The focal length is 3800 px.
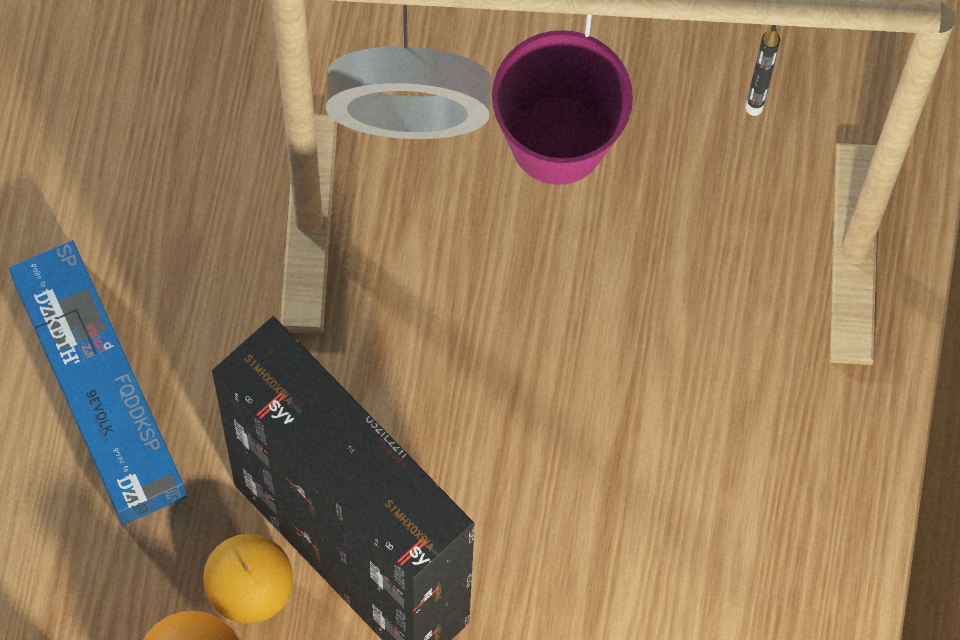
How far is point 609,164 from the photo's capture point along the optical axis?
2.704 m

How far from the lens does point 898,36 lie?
8.973ft

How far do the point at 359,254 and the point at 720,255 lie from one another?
0.255 m

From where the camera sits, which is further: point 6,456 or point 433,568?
point 6,456

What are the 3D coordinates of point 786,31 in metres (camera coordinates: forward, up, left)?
(2.735, 0.207, -0.220)

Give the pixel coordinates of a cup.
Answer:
(561, 104)

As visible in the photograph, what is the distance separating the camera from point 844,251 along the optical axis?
2.664m

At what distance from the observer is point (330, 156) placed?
2.690 m

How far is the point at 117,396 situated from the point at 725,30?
51.4cm

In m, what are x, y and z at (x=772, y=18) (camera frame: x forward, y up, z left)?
(2.233, 0.177, -0.172)

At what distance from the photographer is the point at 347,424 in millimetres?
2341

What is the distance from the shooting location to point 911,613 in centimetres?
356.1

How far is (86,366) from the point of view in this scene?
261.5 cm

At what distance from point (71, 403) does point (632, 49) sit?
18.87 inches

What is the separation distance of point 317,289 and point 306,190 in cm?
10.4

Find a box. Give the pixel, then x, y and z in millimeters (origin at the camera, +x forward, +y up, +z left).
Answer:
(344, 490), at (2330, -104, 83)

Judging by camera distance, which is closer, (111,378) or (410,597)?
(410,597)

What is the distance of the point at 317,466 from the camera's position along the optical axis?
7.656 feet

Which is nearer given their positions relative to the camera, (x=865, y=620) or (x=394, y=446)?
(x=394, y=446)
